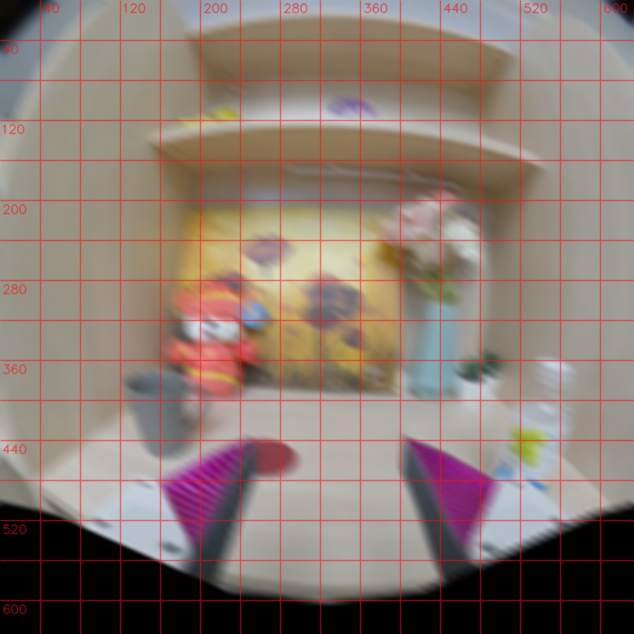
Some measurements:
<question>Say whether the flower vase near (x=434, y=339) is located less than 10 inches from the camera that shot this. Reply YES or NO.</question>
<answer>NO</answer>
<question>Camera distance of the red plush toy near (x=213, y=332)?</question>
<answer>22 inches</answer>
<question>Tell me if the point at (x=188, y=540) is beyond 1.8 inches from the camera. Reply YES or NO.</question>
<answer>YES</answer>
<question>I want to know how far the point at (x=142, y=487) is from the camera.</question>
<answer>4 inches</answer>
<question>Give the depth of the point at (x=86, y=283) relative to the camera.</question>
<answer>14 inches</answer>
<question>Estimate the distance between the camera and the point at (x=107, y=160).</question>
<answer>14 inches</answer>
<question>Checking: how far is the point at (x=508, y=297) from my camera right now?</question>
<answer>23 inches</answer>
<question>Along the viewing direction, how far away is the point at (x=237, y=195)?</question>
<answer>28 inches</answer>
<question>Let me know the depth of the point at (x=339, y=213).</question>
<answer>26 inches</answer>
